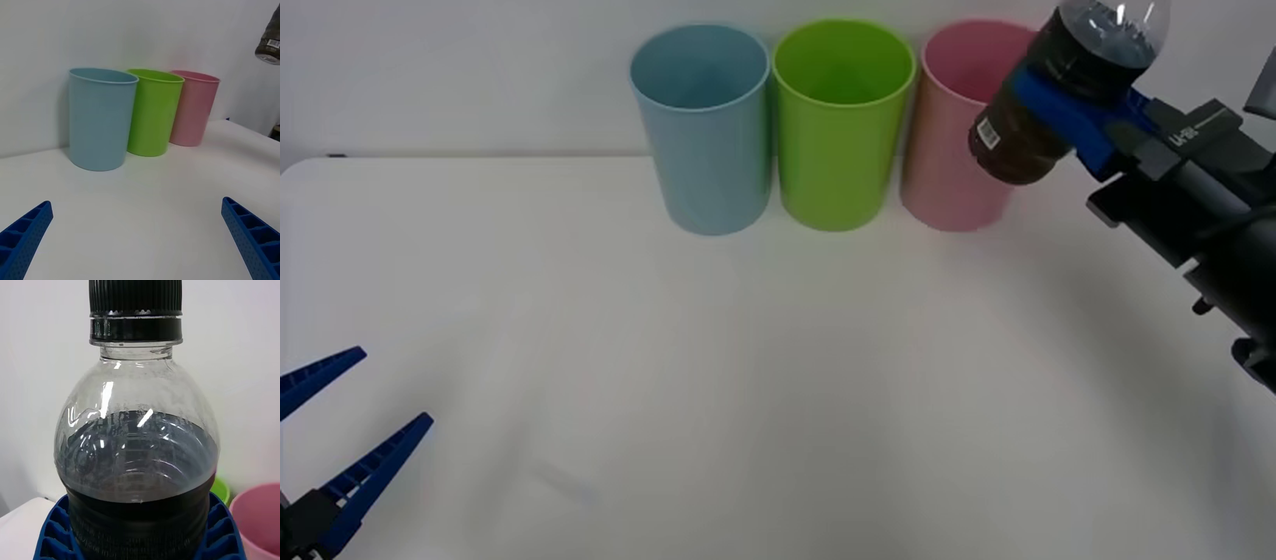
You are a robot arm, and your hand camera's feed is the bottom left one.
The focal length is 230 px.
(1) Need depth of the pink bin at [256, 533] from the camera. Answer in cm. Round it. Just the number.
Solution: 38
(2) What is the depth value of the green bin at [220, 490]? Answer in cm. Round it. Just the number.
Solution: 44
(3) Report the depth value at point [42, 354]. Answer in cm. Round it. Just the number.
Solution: 68
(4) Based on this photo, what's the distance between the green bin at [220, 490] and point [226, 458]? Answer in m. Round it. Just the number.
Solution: 0.06
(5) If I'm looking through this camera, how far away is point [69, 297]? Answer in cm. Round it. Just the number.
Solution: 54
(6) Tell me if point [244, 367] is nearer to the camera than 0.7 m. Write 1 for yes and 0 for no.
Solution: 1
